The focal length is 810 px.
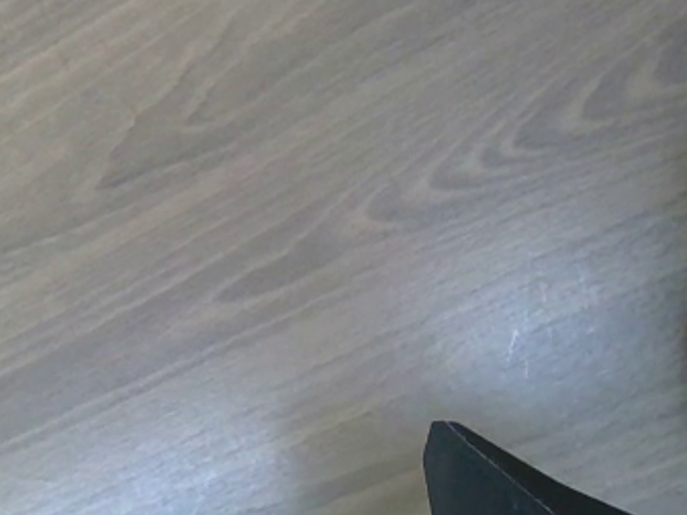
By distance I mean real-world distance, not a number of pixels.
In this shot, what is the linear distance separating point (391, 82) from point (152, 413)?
139mm

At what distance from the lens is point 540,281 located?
26.2cm

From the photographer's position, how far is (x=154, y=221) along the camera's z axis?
0.934 ft

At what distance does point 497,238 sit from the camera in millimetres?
266

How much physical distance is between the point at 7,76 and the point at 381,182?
15.3 cm

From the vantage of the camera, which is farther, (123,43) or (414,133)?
(123,43)

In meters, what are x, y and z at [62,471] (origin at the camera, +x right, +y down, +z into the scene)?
(-0.100, 0.076, 0.271)

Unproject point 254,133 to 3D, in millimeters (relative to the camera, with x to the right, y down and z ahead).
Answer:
(-32, -43, 286)

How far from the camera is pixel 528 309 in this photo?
0.855 feet

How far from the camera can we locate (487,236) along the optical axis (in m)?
0.267

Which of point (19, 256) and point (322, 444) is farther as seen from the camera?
point (19, 256)

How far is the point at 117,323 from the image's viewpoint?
0.279 meters

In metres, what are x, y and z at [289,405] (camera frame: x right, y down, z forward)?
(-0.018, 0.049, 0.265)

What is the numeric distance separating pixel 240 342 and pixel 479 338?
7.8cm

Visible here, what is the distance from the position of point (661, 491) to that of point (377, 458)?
8.4 cm

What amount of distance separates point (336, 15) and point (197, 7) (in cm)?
5.2

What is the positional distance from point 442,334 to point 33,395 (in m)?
0.147

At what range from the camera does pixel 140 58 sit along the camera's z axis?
0.298 m

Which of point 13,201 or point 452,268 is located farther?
point 13,201

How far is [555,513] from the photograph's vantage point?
0.100 metres

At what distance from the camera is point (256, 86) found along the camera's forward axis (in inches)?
11.37
